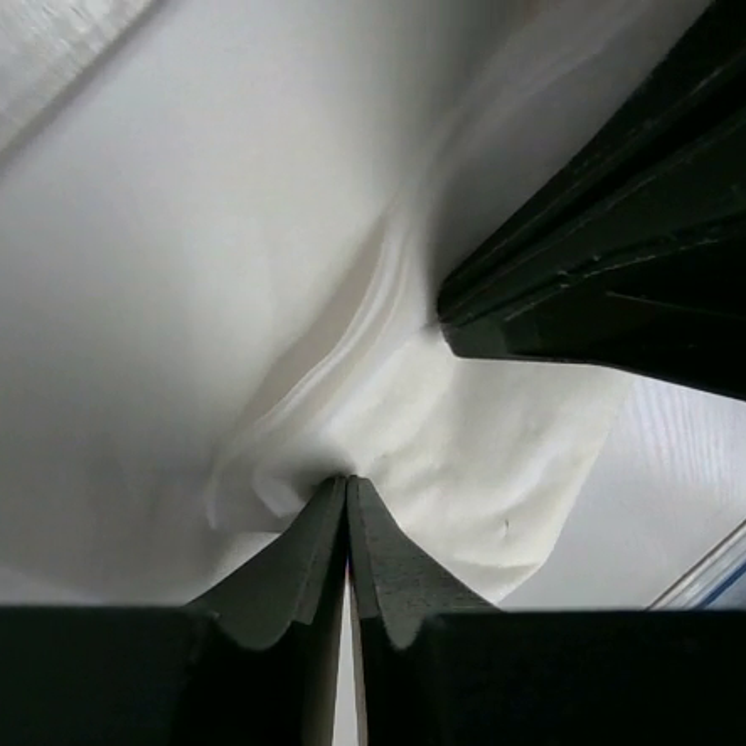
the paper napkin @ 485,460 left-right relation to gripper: right
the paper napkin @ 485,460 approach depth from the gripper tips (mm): 22
